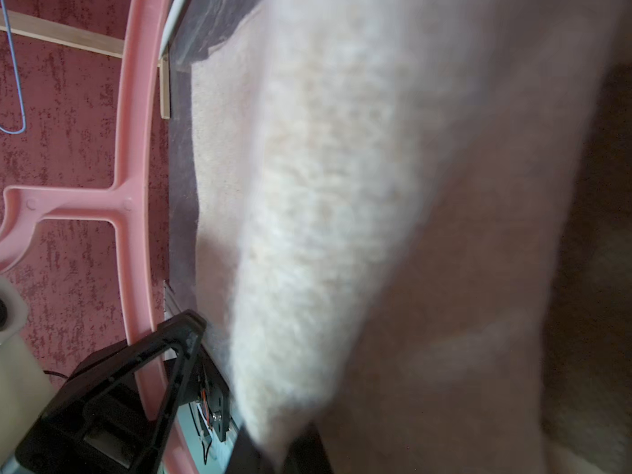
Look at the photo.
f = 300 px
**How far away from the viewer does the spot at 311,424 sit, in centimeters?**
Roughly 7.4 cm

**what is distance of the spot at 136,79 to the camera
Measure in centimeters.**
Roughly 14.1 cm

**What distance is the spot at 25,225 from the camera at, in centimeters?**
Roughly 13.8 cm

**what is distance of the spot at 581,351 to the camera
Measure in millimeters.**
Roughly 112 mm

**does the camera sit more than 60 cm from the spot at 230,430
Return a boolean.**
False

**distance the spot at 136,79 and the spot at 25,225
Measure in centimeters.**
Roughly 9.2 cm

